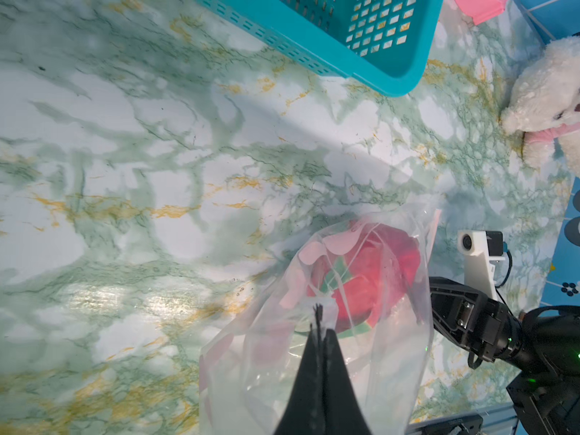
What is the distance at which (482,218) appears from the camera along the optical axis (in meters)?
0.41

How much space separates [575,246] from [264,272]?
33.02 inches

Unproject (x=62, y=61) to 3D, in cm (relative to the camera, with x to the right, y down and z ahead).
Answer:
(-15.9, -10.4, 18.6)

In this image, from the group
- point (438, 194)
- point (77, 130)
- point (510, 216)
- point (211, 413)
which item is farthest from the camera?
point (510, 216)

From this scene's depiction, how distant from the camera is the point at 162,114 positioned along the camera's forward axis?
8.40 inches

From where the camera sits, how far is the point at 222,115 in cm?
23.0

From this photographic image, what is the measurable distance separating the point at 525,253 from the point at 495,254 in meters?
0.35

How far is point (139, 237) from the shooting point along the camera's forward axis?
0.22 metres

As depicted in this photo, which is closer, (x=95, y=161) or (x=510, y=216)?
(x=95, y=161)

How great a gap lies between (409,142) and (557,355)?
0.28 meters

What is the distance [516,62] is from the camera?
38.3cm

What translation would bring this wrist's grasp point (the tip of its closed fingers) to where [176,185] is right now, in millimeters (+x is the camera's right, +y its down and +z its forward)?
(-109, -73, 129)

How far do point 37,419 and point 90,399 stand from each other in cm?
3.1

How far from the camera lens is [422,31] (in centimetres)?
17.4

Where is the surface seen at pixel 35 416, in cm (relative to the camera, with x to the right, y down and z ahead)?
(-19.5, 14.4, 22.3)

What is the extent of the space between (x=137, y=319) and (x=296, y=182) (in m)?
0.19

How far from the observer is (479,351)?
0.26 metres

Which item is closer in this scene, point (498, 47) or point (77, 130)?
point (77, 130)

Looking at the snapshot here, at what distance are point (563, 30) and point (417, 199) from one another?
45.5 cm

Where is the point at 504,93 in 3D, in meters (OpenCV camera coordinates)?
(0.383, -0.207, 0.383)

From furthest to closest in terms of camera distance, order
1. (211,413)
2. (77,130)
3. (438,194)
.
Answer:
1. (438,194)
2. (211,413)
3. (77,130)

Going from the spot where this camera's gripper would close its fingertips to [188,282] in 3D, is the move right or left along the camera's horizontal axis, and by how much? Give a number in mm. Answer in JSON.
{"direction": "left", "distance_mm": 105}

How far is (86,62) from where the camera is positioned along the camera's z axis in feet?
0.63

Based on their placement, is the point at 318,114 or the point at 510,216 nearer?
the point at 318,114

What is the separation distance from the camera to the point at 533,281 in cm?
54.2

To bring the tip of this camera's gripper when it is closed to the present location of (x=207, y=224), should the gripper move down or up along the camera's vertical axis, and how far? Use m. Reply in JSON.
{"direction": "up", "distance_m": 0.040}

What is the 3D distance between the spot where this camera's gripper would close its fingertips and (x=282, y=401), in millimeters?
152
